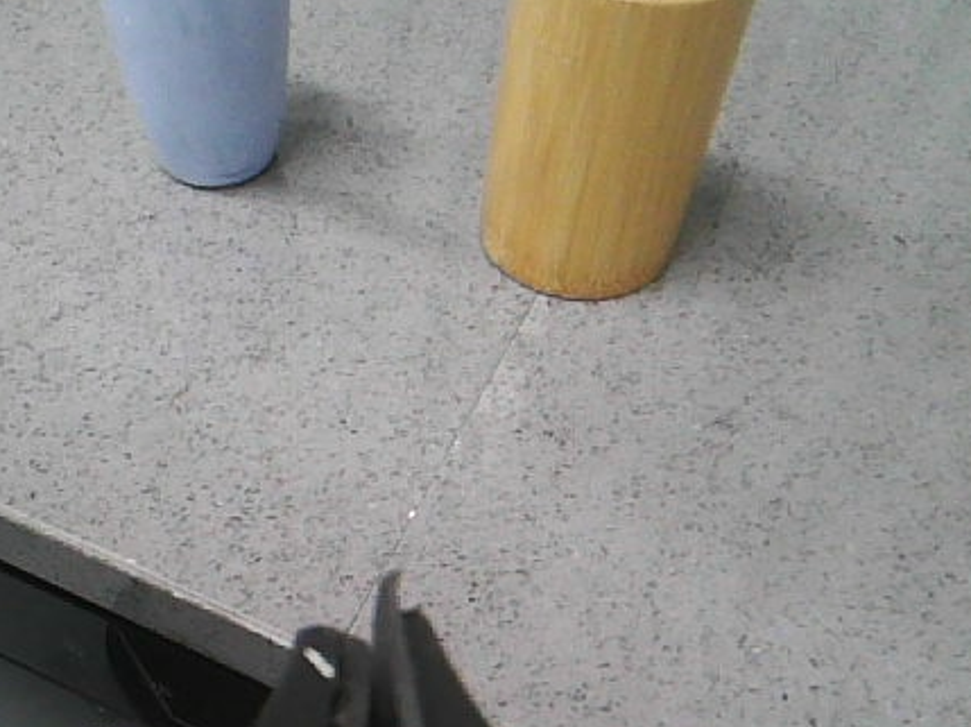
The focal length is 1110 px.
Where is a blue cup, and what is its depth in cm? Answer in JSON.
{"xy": [200, 44], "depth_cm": 42.2}
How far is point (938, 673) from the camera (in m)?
0.344
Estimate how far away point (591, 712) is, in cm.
33.7
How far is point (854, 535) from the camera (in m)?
0.376
